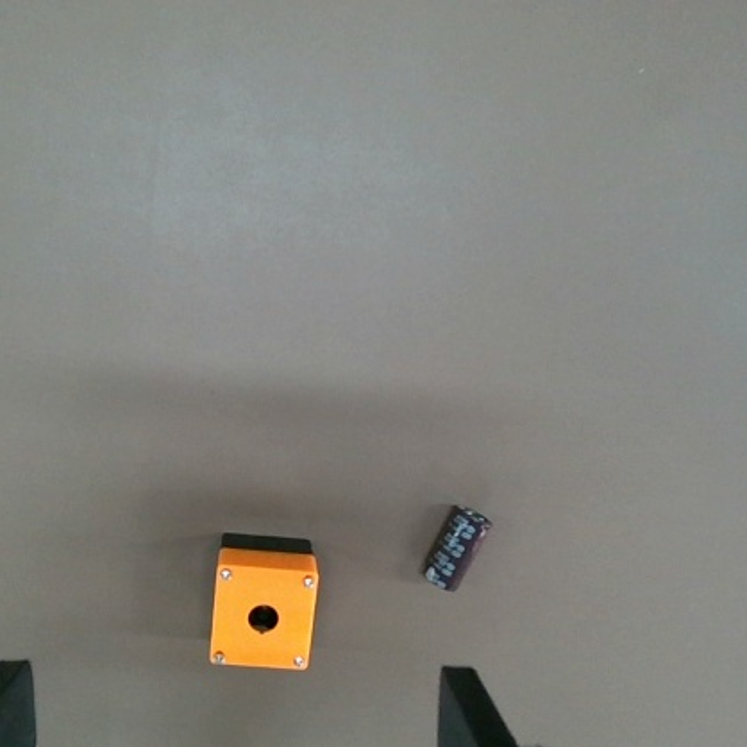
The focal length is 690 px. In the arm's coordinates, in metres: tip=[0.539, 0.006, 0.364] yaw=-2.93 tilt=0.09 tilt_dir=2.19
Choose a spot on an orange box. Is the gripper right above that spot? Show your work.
Orange box: pixel (267, 572)
Spot straight below the gripper: (252, 415)
Offset right in the picture ≈ 0.009 m
Offset up in the picture ≈ -0.103 m
Picture right, in the arm's axes = (cos(yaw), sin(yaw)) = (cos(-2.93), sin(-2.93)) = (-0.978, -0.210)
Picture up, in the arm's axes = (-sin(yaw), cos(yaw)) = (0.210, -0.978)
Move = offset right × picture right + offset up × picture up = 0.009 × (-0.978, -0.210) + (-0.103) × (0.210, -0.978) = (-0.030, 0.099) m
New position = tip + move = (0.539, 0.006) + (-0.030, 0.099) = (0.509, 0.105) m
Length of the move = √((-0.030)² + 0.099²) = 0.103 m
Lined up (within 0.02 m)? 0.103 ≥ 0.02, so no
